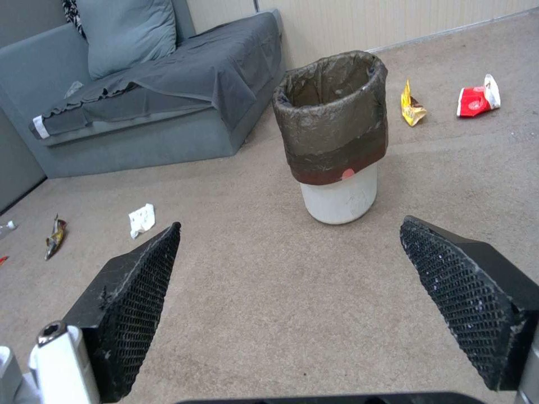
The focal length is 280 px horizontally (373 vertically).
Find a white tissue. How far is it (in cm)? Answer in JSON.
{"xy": [142, 219], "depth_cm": 98.5}
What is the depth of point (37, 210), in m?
1.351
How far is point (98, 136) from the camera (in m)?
1.293
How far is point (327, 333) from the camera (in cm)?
50.7
